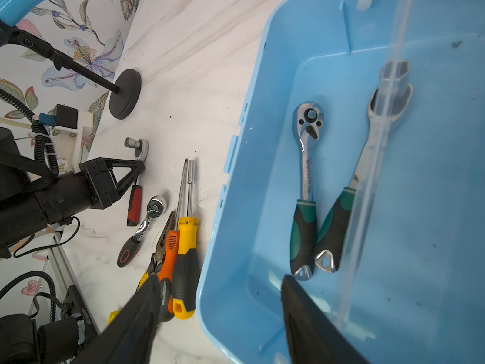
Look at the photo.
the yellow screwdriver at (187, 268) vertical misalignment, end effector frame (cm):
down by 12
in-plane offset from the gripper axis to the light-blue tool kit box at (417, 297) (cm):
right by 14, down by 5
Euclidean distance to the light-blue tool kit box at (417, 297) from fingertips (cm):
15
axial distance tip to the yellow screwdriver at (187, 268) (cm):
11
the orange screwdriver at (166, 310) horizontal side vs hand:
left
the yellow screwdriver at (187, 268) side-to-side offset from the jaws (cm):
left by 4
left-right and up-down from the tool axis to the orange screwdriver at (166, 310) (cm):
left by 6, down by 16
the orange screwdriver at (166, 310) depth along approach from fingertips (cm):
9
